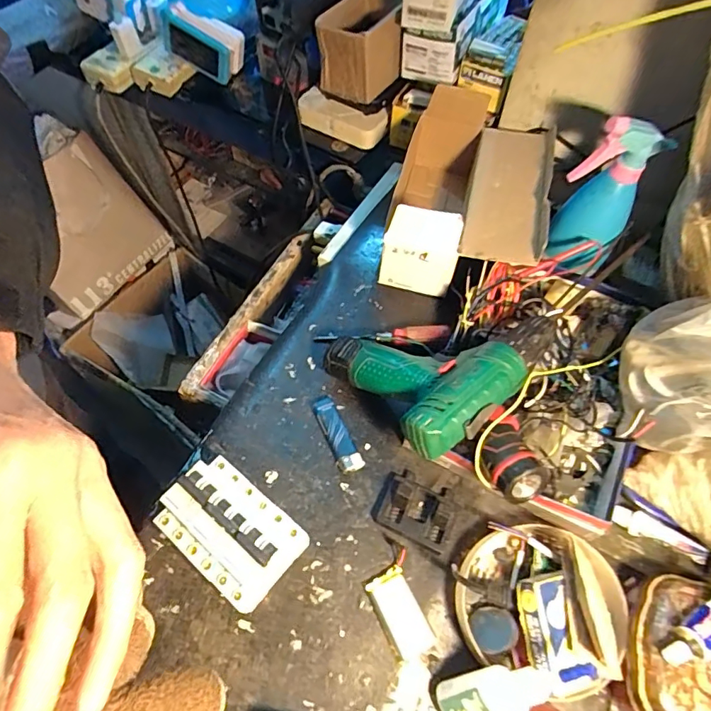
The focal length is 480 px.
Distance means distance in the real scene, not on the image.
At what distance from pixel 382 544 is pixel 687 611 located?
24.7 cm

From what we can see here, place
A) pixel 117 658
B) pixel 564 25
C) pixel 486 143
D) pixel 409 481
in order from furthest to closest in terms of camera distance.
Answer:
1. pixel 486 143
2. pixel 564 25
3. pixel 409 481
4. pixel 117 658

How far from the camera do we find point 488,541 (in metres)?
0.447

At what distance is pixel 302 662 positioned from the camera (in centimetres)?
40.2

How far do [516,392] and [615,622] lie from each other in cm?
20.4

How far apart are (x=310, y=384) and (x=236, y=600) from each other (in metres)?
0.227

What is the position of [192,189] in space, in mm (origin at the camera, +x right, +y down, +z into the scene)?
(-422, -430, 1254)

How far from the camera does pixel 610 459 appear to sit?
0.486 m

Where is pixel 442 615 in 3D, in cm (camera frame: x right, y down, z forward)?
(7.6, 22.8, 42.5)

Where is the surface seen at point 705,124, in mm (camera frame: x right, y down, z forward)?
(301, -199, 417)

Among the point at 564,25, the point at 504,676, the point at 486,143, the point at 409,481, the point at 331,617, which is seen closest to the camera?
the point at 504,676

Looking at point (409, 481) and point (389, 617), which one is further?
point (409, 481)

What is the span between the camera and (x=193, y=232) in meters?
1.249

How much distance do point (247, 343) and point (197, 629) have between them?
0.348 meters

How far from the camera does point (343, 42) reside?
2.085 feet

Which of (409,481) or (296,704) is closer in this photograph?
(296,704)

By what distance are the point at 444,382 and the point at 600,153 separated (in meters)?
0.294

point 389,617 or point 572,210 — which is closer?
point 389,617

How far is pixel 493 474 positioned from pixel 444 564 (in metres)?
0.105

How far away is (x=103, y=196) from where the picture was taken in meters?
1.062

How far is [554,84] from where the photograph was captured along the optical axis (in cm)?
59.9

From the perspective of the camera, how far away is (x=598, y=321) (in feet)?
1.796

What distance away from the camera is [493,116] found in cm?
69.5
